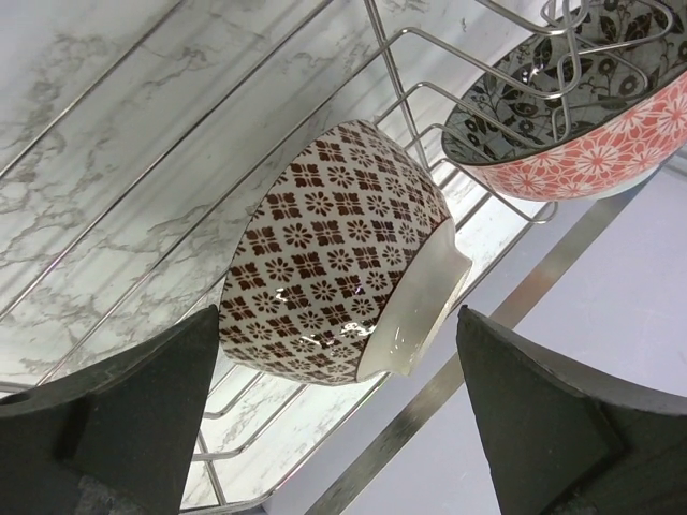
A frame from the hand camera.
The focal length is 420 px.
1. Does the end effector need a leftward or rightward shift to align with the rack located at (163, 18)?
left
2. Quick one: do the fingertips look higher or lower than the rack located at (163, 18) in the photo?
lower
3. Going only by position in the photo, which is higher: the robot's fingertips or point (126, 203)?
point (126, 203)
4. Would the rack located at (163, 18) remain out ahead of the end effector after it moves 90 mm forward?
no
